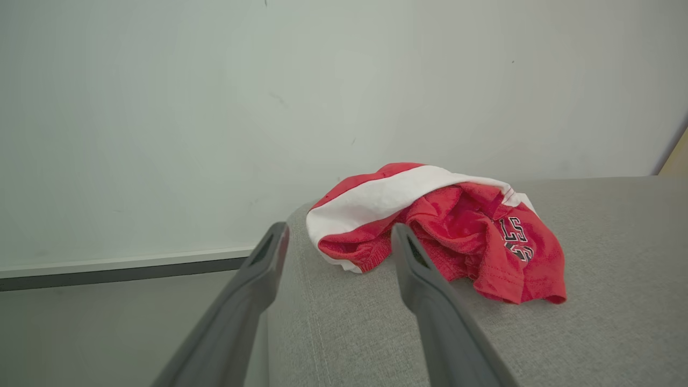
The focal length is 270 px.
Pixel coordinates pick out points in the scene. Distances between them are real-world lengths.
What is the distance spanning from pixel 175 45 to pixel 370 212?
0.468m

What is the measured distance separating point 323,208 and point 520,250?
167mm

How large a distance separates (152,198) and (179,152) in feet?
0.403

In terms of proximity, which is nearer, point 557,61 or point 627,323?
point 627,323

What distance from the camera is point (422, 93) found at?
1.886 feet

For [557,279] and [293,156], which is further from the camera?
[293,156]

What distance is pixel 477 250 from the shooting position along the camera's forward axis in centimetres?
19.3

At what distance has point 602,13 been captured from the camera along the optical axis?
55.9 centimetres

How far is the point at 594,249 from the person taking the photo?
0.250m

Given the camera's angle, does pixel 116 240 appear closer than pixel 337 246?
No

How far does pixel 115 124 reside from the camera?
464mm

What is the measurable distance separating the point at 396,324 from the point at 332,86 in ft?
1.576

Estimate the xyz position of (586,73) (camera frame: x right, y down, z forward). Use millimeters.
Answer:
(624, -362, 633)

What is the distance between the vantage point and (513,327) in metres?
0.182

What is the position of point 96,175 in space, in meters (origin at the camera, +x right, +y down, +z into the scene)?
(-0.485, -0.078, 0.498)

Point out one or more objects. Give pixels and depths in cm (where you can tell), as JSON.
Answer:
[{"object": "white band", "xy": [401, 191]}, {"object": "light-grey seat", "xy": [591, 323], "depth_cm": 17.9}]

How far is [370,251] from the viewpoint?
230mm

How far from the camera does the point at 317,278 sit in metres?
0.255
